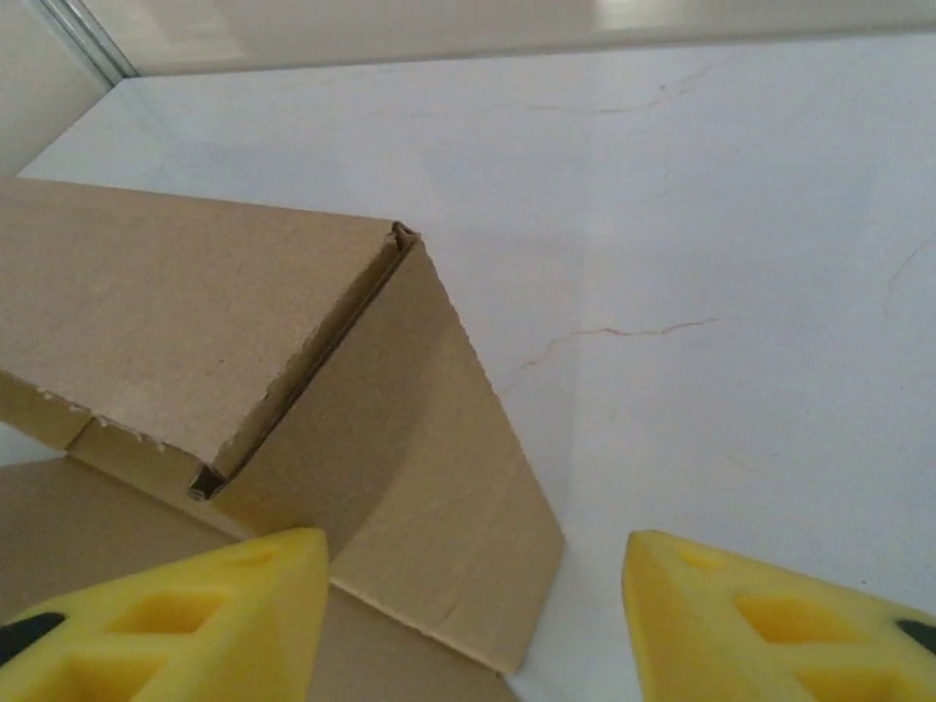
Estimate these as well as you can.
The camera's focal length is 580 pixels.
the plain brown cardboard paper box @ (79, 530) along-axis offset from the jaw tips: 14.2 centimeters
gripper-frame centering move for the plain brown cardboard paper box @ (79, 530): left by 19.4 centimeters and down by 13.4 centimeters
